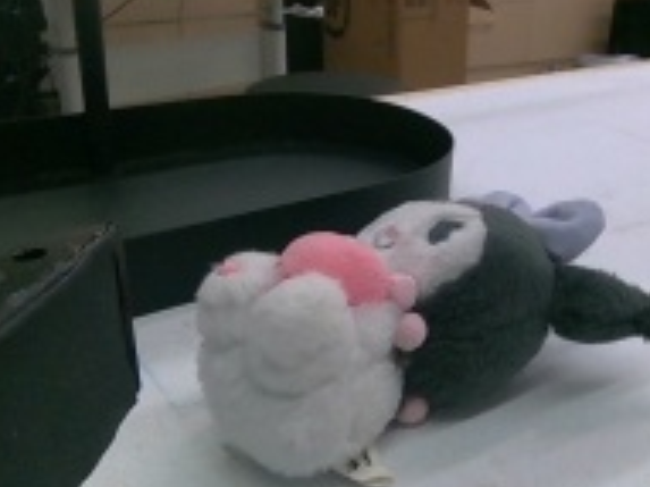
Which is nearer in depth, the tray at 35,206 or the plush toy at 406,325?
The plush toy.
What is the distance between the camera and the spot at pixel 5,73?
Approximately 2336 millimeters.
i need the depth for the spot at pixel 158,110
Approximately 401 millimeters.
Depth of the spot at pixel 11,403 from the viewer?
Approximately 71 millimeters.
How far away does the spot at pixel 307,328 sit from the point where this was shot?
Approximately 169 millimeters.
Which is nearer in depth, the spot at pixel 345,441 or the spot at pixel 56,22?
The spot at pixel 345,441.
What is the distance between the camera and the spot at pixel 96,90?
Approximately 366 millimeters.
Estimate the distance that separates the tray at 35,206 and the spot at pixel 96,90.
Approximately 62 millimeters.
